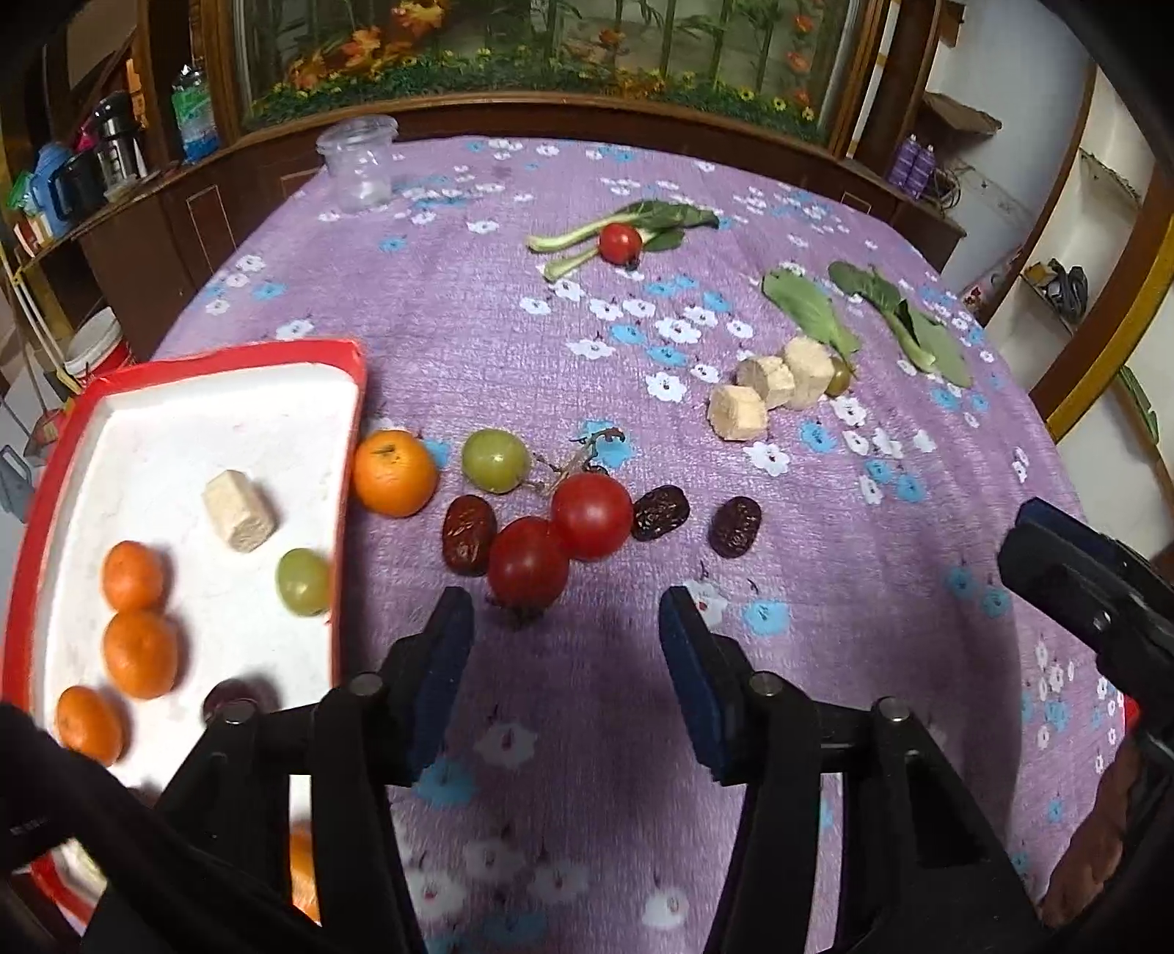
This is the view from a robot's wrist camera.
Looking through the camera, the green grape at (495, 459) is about 0.180 m away.
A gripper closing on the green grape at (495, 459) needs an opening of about 0.028 m.
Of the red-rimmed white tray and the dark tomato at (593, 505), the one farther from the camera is the red-rimmed white tray.
